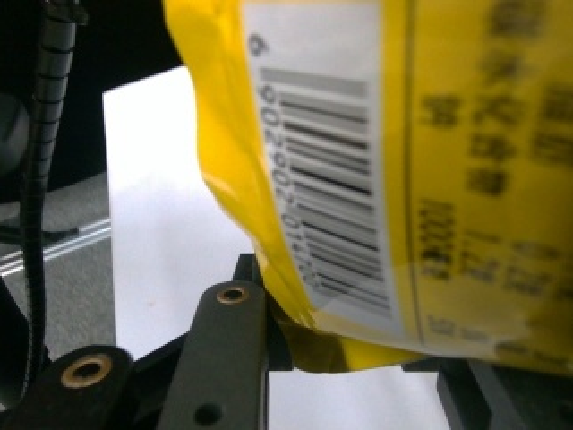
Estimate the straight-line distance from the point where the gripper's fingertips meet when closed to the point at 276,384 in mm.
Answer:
85

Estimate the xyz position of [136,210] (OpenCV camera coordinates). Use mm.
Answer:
(-96, -3, 255)

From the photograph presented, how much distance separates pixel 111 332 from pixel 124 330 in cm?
89.1

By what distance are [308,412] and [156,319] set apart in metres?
0.090

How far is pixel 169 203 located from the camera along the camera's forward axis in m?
0.254

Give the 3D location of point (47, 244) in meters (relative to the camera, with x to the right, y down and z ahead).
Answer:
(-0.726, 0.090, 1.216)

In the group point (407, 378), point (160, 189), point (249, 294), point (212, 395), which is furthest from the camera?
point (160, 189)

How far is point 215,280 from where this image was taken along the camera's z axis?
0.206 m

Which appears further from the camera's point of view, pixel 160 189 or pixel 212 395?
pixel 160 189

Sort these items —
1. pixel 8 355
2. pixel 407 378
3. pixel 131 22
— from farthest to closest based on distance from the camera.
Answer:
pixel 131 22, pixel 8 355, pixel 407 378

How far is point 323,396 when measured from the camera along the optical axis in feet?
0.512

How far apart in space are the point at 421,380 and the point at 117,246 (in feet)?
0.601

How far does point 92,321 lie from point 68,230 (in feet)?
1.104

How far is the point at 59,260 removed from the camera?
3.804ft

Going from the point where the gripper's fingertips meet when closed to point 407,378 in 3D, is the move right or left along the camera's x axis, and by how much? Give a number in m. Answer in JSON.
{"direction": "right", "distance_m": 0.034}

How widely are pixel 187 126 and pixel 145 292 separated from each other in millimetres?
147

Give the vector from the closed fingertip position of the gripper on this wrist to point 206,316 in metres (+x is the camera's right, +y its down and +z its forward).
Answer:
(-0.029, 0.012, -0.041)

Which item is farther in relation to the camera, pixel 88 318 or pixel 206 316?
pixel 88 318

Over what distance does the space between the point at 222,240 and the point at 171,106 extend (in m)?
0.164

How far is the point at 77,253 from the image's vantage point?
116.7 cm

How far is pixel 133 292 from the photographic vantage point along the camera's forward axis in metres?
0.212

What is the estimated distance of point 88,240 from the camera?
3.917 feet

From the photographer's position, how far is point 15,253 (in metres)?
1.207

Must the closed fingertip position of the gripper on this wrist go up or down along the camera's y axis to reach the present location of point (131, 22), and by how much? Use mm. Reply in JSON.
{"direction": "up", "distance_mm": 444}

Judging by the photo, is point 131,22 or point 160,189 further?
point 131,22

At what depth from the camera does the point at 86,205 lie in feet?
4.071

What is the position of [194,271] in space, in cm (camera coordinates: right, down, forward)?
(-5.0, 3.1, 21.3)
